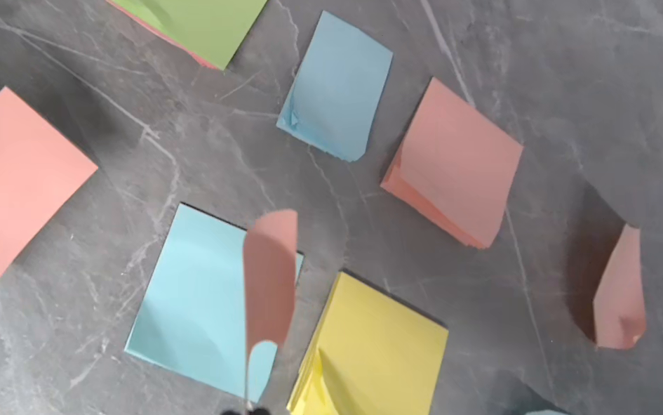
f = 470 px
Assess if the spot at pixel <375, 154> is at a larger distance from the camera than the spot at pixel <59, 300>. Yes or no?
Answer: Yes
